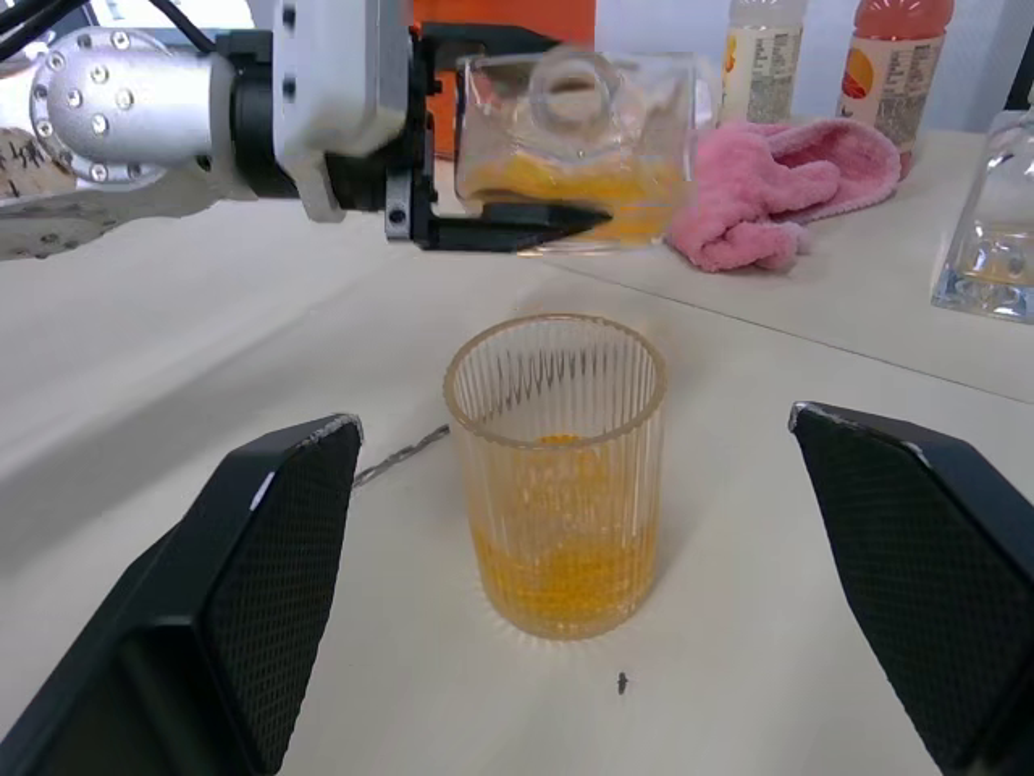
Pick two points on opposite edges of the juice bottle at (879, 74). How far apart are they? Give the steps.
True span: about 6.3 cm
Edge pixels: (847, 65), (930, 88)
Apparent span = sqrt((930 - 847)^2 + (88 - 65)^2) = 86 px
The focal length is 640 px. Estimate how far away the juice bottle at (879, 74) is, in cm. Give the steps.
Depth = focal length * true span / apparent span = 640 * 6.3 / 86 = 46.9 cm
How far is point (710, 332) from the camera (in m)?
0.37
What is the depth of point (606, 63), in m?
0.22
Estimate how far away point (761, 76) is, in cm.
54.3
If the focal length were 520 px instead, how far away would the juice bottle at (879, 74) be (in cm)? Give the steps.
Depth = focal length * true span / apparent span = 520 * 6.3 / 86 = 38.1 cm
